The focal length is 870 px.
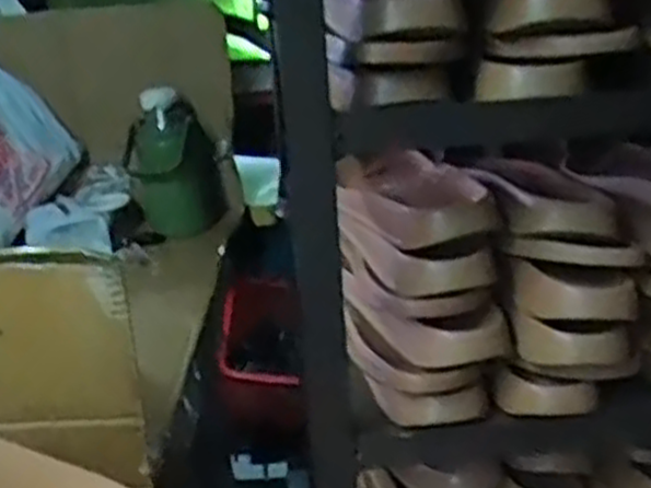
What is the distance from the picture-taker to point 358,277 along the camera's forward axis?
70.8 cm

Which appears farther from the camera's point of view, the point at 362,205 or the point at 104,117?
the point at 104,117

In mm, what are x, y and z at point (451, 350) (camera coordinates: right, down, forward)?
(90, 77, 626)

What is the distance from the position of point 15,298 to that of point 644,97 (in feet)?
1.536

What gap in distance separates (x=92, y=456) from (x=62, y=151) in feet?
2.282

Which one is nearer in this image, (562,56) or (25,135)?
(562,56)

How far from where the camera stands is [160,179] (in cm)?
123.3

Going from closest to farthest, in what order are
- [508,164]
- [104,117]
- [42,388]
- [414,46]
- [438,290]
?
1. [414,46]
2. [438,290]
3. [42,388]
4. [508,164]
5. [104,117]

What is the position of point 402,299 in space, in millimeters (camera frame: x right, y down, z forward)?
(55, 40, 627)

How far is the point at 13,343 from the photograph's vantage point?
662mm

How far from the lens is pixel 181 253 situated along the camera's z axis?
47.10 inches

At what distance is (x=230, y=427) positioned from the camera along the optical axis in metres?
1.850

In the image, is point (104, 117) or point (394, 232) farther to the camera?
point (104, 117)

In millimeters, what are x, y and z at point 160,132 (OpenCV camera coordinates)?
(-232, -156, 1224)

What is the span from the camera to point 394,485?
0.743 meters

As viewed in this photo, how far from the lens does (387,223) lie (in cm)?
65.5

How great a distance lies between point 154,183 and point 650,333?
78.7 cm

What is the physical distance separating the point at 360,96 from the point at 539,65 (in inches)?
4.71

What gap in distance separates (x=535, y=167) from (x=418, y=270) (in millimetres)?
247

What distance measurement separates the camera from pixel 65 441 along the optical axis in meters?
0.684

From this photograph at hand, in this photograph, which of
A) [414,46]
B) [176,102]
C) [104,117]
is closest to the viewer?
[414,46]

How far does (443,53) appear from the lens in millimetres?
549

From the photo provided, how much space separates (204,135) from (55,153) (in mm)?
217
